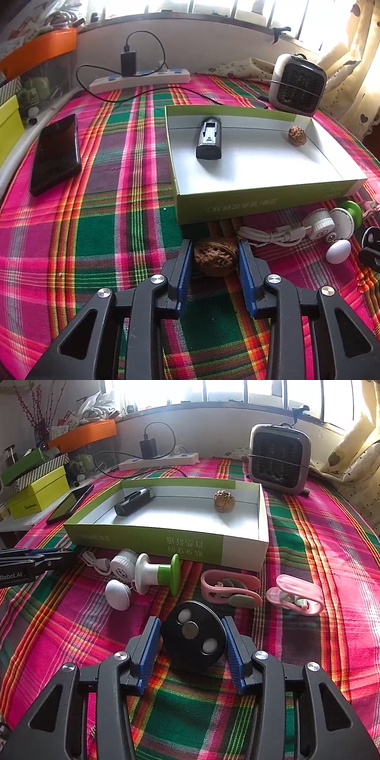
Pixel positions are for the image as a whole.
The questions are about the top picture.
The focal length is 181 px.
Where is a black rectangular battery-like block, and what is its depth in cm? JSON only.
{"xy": [209, 142], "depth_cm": 17.7}
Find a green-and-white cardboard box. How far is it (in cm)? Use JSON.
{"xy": [262, 202], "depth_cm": 14.0}
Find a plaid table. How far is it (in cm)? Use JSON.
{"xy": [104, 234], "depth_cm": 12.3}
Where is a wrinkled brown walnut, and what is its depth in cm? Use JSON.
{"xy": [215, 259], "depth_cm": 10.6}
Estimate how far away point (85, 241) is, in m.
0.115
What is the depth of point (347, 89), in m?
0.542
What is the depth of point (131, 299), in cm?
6.7
